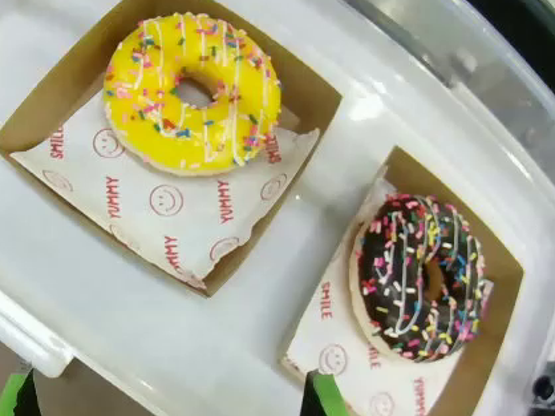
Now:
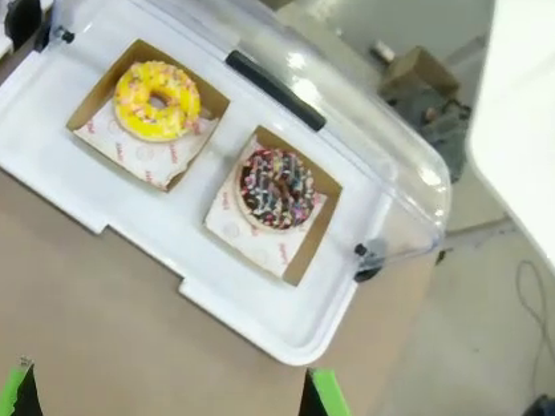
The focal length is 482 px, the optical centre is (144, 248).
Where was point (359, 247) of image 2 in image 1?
[542, 384]
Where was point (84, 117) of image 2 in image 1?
[40, 125]
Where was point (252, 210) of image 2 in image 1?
[384, 328]
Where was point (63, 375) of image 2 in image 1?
out of view
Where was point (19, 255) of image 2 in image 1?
out of view
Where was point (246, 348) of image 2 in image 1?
out of view
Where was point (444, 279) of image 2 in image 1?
hidden
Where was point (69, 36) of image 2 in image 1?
out of view
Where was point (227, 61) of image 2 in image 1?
out of view
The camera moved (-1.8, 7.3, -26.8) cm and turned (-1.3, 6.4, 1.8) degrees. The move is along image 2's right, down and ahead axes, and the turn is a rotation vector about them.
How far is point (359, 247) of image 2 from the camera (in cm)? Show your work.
Same point in image 1: (542, 384)
Lens distortion: too large to triangulate
Depth by eye ≈ 51.2 cm
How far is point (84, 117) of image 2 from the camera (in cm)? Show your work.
Same point in image 1: (40, 125)
Lens distortion: small
Corrected for the turn = (40, 125) rotated by (1.3, -6.4, -1.8) degrees = (-23, 113)
Parallax in x = -23 - 84 = -107 px
Pixels from centre = -23 - 144 = -167 px
Depth = (focal length × move right - pixels from centre × move ahead) / parallax = (482 × (-1.8) - (-167) × (-26.8)) / (-107) = (-867.6 - 4475.6) / (-107) = -5343.2 / (-107) = 49.9 cm
